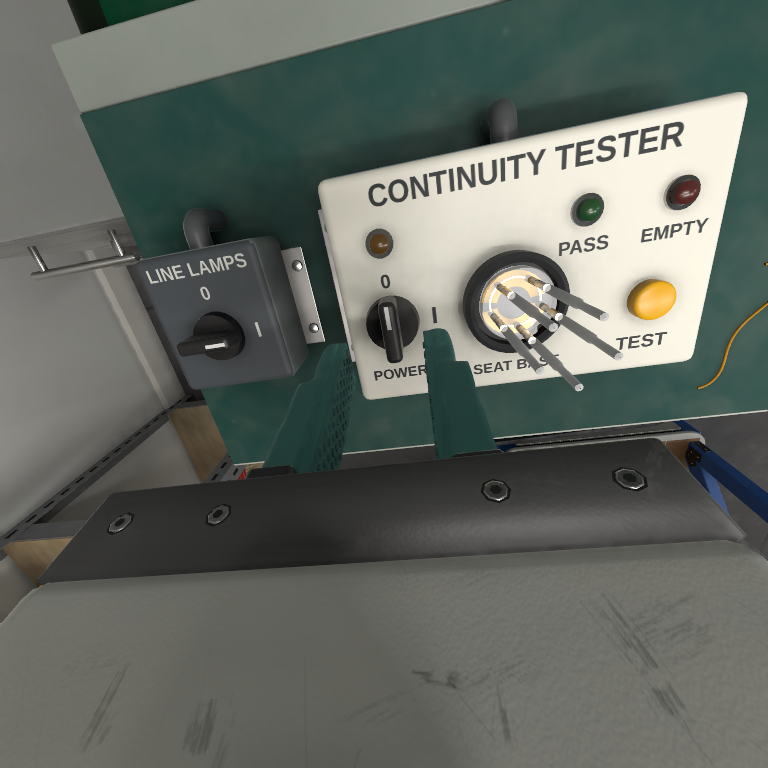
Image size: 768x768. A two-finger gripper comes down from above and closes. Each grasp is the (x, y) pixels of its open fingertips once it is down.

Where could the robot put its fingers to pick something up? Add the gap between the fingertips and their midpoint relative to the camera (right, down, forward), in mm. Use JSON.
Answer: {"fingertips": [[624, 335], [673, 258]], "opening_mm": 43, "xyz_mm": [143, -46, 187]}

